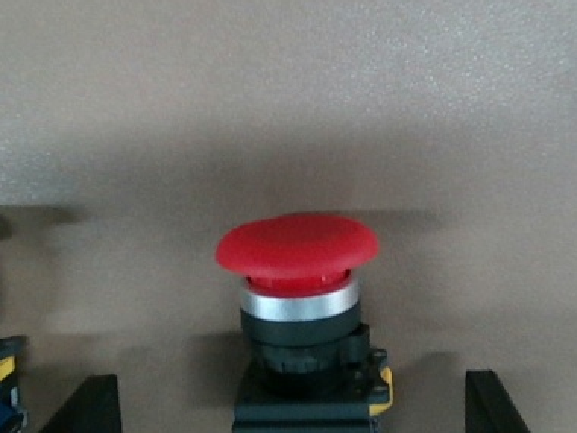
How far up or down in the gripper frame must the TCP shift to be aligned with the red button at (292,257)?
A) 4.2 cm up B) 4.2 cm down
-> A
